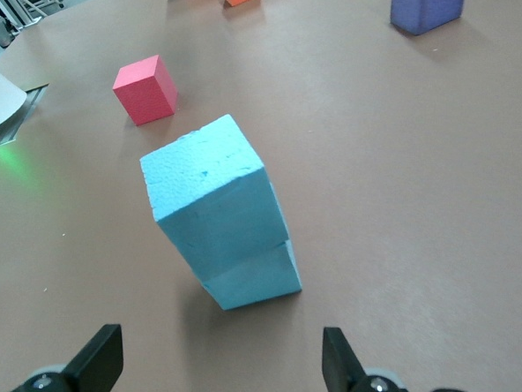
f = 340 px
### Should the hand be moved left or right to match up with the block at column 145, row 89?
Left.

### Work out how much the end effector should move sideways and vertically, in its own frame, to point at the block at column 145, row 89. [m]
0.121 meters left, 0.183 meters up.

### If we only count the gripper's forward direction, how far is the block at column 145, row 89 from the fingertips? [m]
About 0.305 meters.

